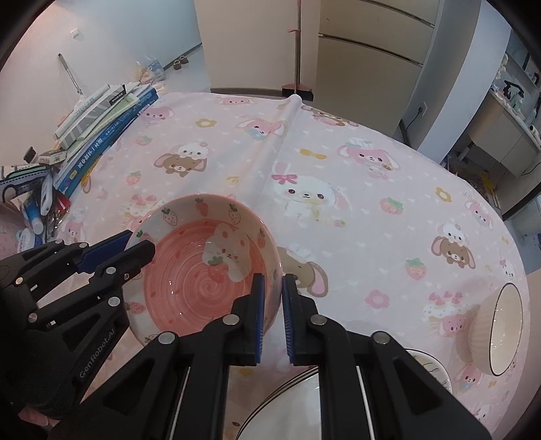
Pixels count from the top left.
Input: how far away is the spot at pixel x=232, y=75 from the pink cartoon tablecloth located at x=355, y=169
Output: Estimated: 1652 millimetres.
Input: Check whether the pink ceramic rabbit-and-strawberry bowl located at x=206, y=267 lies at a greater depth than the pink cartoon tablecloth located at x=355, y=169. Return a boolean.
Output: false
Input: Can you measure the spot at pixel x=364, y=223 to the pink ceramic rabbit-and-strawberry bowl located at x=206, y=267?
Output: It comes to 171 millimetres.
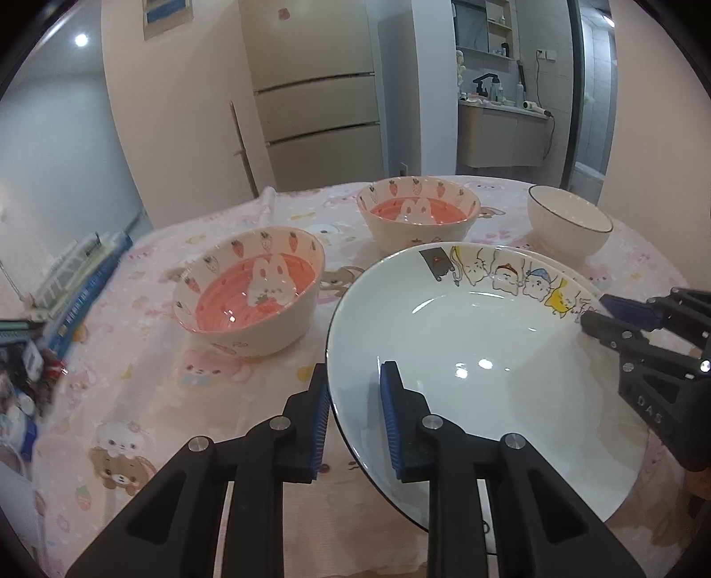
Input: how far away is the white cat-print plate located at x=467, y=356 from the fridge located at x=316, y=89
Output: Estimated: 1171 millimetres.
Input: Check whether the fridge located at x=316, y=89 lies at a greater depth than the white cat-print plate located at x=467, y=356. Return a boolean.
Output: true
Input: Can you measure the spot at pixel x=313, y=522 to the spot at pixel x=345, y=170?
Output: It comes to 1277 millimetres.
